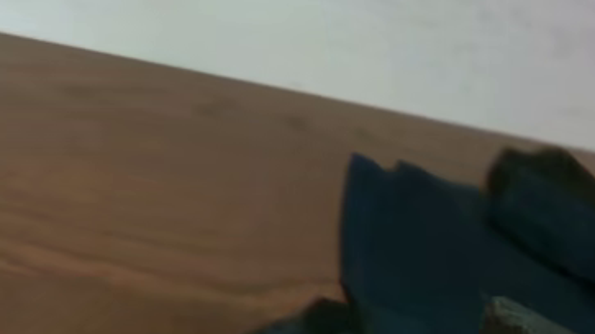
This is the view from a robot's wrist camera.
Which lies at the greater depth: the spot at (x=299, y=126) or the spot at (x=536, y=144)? spot at (x=536, y=144)
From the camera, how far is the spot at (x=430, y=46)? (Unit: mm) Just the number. 613
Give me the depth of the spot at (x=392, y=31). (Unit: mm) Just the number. 599
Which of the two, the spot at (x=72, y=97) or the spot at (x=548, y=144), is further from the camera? spot at (x=548, y=144)
